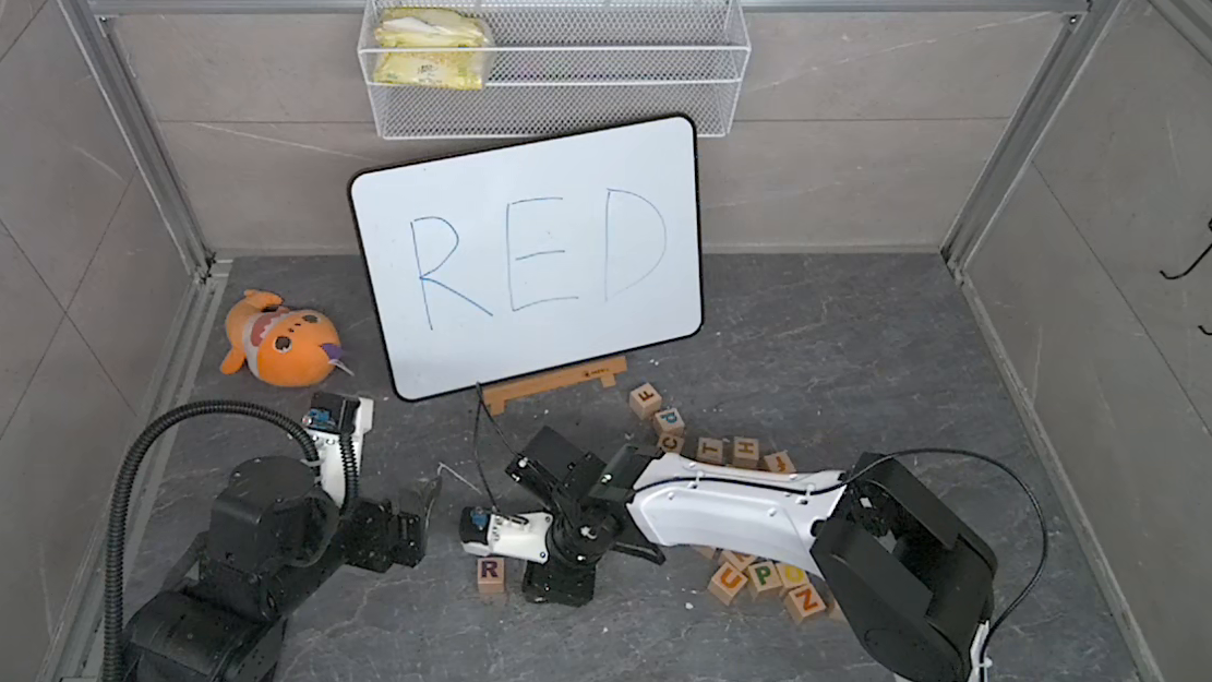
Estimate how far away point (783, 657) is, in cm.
85.4
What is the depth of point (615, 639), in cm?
86.6
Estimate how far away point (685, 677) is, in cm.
83.9
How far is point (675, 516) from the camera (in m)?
0.622
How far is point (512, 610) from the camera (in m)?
0.886
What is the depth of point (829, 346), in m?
1.131
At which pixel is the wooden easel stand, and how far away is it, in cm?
(608, 372), 104.0 cm
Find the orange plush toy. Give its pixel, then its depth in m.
(289, 347), 1.012 m
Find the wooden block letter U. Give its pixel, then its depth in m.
(728, 582), 0.875 m
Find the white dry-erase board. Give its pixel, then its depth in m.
(501, 263), 0.953 m
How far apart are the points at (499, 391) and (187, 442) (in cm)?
41.1
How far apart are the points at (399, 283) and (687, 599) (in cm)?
48.8
